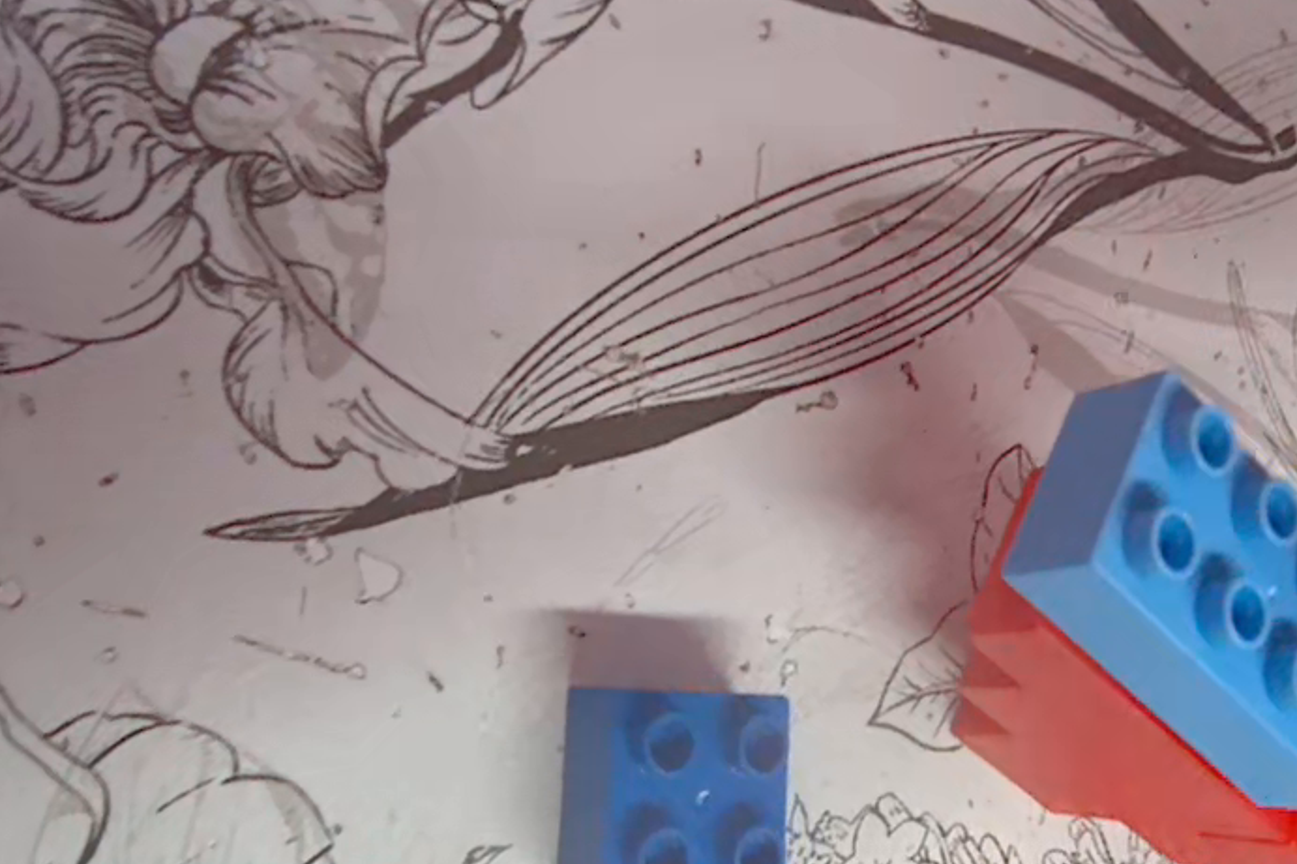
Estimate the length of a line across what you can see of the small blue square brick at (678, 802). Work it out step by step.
Physical size ≈ 3.5 cm
Endpoints: (562, 798), (785, 807)
Apparent size = sqrt((785 - 562)^2 + (807 - 798)^2) = 223 px
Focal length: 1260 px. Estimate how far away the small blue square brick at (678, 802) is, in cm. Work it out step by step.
Depth = focal length * physical size / apparent size = 1260 * 3.5 / 223 = 19.8 cm
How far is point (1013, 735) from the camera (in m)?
0.24
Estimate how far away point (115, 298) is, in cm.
17.8
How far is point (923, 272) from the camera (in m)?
0.26
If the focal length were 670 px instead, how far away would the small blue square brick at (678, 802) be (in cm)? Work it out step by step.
Depth = focal length * physical size / apparent size = 670 * 3.5 / 223 = 10.5 cm
